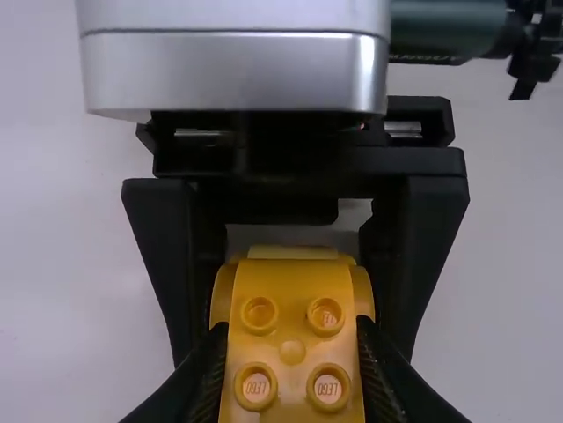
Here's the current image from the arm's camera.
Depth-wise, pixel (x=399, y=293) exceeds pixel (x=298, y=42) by 0.046m.
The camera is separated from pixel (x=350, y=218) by 0.167m.
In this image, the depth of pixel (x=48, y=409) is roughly 0.120m.
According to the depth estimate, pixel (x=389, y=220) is 0.103m from the camera.
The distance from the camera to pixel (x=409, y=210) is 0.094m.
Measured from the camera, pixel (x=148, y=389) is 0.124m away.
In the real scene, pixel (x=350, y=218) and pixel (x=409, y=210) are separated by 0.074m, point to point.
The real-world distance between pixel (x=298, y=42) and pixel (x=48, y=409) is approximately 0.145m.
